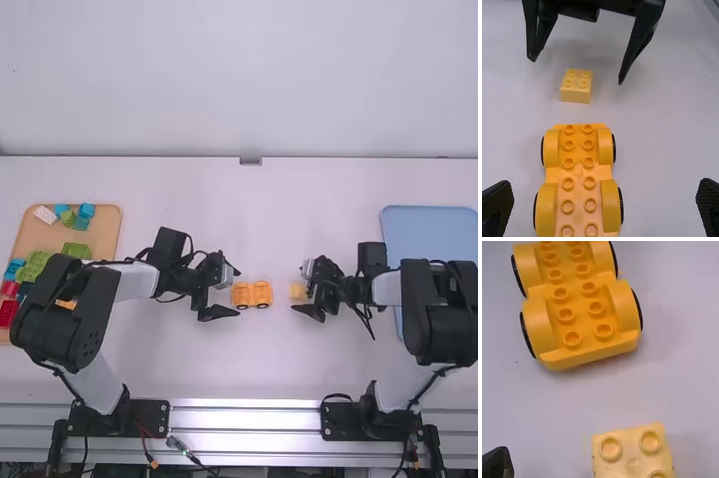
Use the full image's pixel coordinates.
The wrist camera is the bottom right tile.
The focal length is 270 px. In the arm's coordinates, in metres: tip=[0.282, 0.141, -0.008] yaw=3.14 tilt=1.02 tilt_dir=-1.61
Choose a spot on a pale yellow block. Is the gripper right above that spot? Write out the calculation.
Pale yellow block: pixel (634, 469)
Where the gripper would land: (641, 465)
Offset right in the image ≈ -0.003 m
Offset up in the image ≈ -0.002 m
Image right, in the arm's axes = (cos(yaw), sin(yaw)) = (cos(3.14), sin(3.14)) = (-1.000, 0.002)
Image up, in the arm's axes = (-sin(yaw), cos(yaw)) = (-0.002, -1.000)
Move = offset right × image right + offset up × image up = -0.003 × (-1.000, 0.002) + (-0.002) × (-0.002, -1.000) = (0.003, 0.002) m
New position = tip + move = (0.282, 0.141) + (0.003, 0.002) = (0.285, 0.143) m
Length of the move = √(0.003² + 0.002²) = 0.004 m
Lined up (within 0.02 m)? 0.004 < 0.02, so yes
